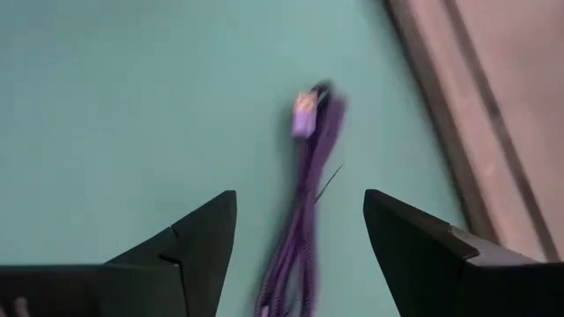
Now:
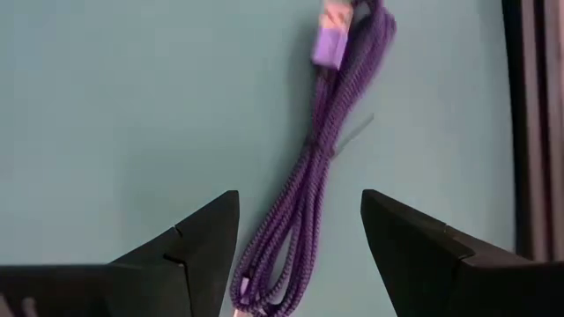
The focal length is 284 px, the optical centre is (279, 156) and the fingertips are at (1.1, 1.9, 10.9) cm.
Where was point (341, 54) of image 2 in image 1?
[313, 125]
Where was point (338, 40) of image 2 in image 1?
[310, 117]
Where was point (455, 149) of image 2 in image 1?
[407, 187]
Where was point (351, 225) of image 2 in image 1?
[342, 257]
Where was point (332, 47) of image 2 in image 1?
[306, 121]
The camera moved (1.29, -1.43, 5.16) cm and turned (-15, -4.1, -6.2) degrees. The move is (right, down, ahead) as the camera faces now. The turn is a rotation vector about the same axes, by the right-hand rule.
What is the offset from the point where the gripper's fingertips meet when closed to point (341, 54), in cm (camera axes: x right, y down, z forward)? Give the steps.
In image 1: (313, 125)
Lens distortion: small
Without the rotation = (313, 125) rotated by (15, 4.1, 6.2) degrees = (344, 50)
Shift in y = 50 - 54 = -4 px, too small to triangulate
Depth ≈ 14.1 cm
Right of the camera = (x - centre x) × depth / focal length = (341 - 279) × 14.1 / 284 = 3.1 cm
Down from the camera = (y - centre y) × depth / focal length = (54 - 156) × 14.1 / 284 = -5.1 cm
From the fingertips = (right, down, depth) - fingertips = (3.1, -5.1, 14.1) - (1.1, 1.9, 10.9) = (2.0, -7.0, 3.2) cm
Would the fingertips close on that exact spot? no
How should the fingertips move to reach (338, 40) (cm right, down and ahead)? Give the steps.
In image 1: (310, 117)
Lens distortion: small
Without the rotation = (310, 117) rotated by (15, 4.1, 6.2) degrees = (343, 41)
Shift in x = 343 - 338 = 5 px, too small to triangulate
Depth ≈ 14.0 cm
Right of the camera = (x - centre x) × depth / focal length = (338 - 279) × 14.0 / 284 = 2.9 cm
Down from the camera = (y - centre y) × depth / focal length = (40 - 156) × 14.0 / 284 = -5.7 cm
From the fingertips = (right, down, depth) - fingertips = (2.9, -5.7, 14.0) - (1.1, 1.9, 10.9) = (1.8, -7.6, 3.1) cm
Would the fingertips close on that exact spot? no
